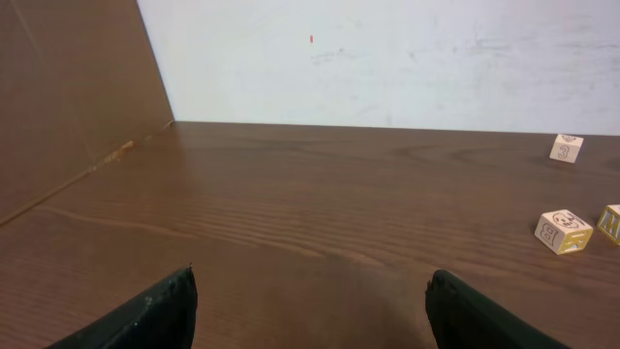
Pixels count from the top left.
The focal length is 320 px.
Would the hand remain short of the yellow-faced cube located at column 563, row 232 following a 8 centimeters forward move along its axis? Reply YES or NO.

YES

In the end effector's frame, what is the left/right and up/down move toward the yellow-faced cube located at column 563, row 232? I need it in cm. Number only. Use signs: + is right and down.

(24.0, 10.7)

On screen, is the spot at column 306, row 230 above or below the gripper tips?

above

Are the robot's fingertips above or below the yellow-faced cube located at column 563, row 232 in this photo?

below

